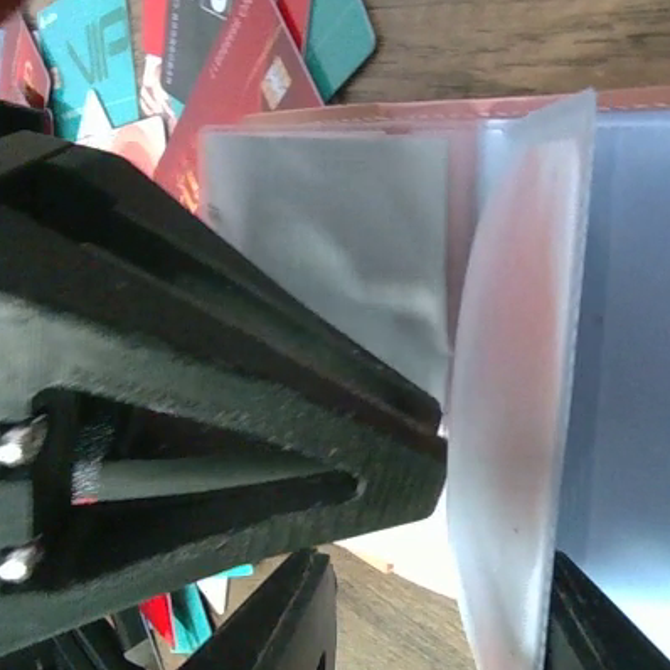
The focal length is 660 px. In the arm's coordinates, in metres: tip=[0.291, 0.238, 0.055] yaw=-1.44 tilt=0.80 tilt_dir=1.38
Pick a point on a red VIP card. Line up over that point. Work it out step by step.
Red VIP card: at (255, 73)
Spot straight below the gripper: (473, 561)
Error right in the image: about -0.094 m
Error up in the image: about 0.088 m
Image right, in the arm's axes = (cos(yaw), sin(yaw)) = (cos(-1.44), sin(-1.44)) = (0.130, -0.991)
Image up, in the arm's axes = (-sin(yaw), cos(yaw)) = (0.991, 0.130)
Move = error right * image right + error up * image up = -0.094 * (0.130, -0.991) + 0.088 * (0.991, 0.130) = (0.075, 0.105) m
Target = tip + move = (0.291, 0.238) + (0.075, 0.105) = (0.366, 0.343) m
Distance to move = sqrt(0.075^2 + 0.105^2) = 0.129 m
Lined up to begin with (within 0.02 m)? 0.129 >= 0.02, so no
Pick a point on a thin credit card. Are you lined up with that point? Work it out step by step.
Thin credit card: at (340, 46)
Spot straight below the gripper: (473, 561)
Error right in the image: about -0.064 m
Error up in the image: about 0.090 m
Image right, in the arm's axes = (cos(yaw), sin(yaw)) = (cos(-1.44), sin(-1.44)) = (0.130, -0.991)
Image up, in the arm's axes = (-sin(yaw), cos(yaw)) = (0.991, 0.130)
Move = error right * image right + error up * image up = -0.064 * (0.130, -0.991) + 0.090 * (0.991, 0.130) = (0.081, 0.075) m
Target = tip + move = (0.291, 0.238) + (0.081, 0.075) = (0.372, 0.313) m
Distance to move = sqrt(0.081^2 + 0.075^2) = 0.110 m
Lined up (within 0.02 m)? 0.110 >= 0.02, so no
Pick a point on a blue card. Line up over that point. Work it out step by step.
Blue card: at (86, 42)
Spot straight below the gripper: (473, 561)
Error right in the image: about -0.210 m
Error up in the image: about 0.115 m
Image right, in the arm's axes = (cos(yaw), sin(yaw)) = (cos(-1.44), sin(-1.44)) = (0.130, -0.991)
Image up, in the arm's axes = (-sin(yaw), cos(yaw)) = (0.991, 0.130)
Move = error right * image right + error up * image up = -0.210 * (0.130, -0.991) + 0.115 * (0.991, 0.130) = (0.087, 0.223) m
Target = tip + move = (0.291, 0.238) + (0.087, 0.223) = (0.378, 0.461) m
Distance to move = sqrt(0.087^2 + 0.223^2) = 0.239 m
Lined up to begin with (within 0.02 m)? 0.239 >= 0.02, so no
